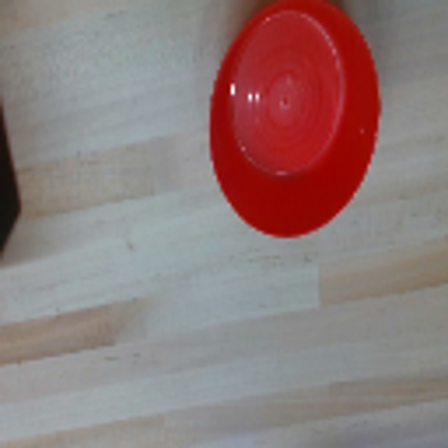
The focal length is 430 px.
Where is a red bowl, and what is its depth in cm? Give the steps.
Position in the image: (295, 117)
Edges: (211, 119), (376, 119)
Apparent size = 376 - 211 = 165 px
Physical size: about 11.5 cm
Depth = focal length * physical size / apparent size = 430 * 11.5 / 165 = 30.0 cm
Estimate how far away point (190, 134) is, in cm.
32.2
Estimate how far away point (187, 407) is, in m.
0.422
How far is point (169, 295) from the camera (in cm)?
37.6
